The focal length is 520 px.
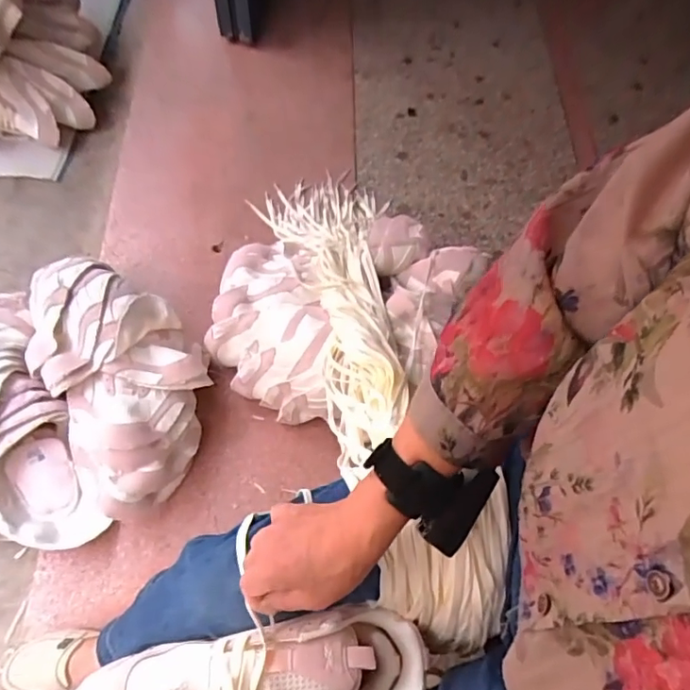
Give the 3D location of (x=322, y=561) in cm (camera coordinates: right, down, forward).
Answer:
(-1.5, 14.7, 33.9)

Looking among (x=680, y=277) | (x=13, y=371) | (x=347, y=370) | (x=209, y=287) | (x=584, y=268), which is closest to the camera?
(x=680, y=277)

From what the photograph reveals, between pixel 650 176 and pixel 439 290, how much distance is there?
67.3 centimetres

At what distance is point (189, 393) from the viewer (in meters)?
0.851

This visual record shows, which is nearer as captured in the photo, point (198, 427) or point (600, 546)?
point (600, 546)

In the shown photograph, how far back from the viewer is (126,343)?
2.806ft

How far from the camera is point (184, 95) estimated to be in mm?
1335

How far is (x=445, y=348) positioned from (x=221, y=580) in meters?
0.265

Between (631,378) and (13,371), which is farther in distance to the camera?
(13,371)

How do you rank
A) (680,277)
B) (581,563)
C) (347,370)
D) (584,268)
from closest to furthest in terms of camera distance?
(680,277) → (581,563) → (584,268) → (347,370)

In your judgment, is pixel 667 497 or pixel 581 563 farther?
pixel 581 563

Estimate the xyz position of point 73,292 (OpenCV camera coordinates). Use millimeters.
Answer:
(-422, -74, 869)

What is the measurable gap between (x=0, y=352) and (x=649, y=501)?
0.929m

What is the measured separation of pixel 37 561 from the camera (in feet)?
2.624

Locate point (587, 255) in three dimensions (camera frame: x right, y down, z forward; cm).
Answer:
(12.6, -4.4, 27.0)

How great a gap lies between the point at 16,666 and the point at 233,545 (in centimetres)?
50.6

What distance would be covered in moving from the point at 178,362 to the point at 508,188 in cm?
86.3

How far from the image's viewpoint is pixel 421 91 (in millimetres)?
1405

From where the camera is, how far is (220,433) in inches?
35.90

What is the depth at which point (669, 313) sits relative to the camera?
0.699ft

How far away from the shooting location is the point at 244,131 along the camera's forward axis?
129.3 cm

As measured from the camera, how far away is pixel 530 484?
27.5 centimetres

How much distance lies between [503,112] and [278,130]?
569 mm
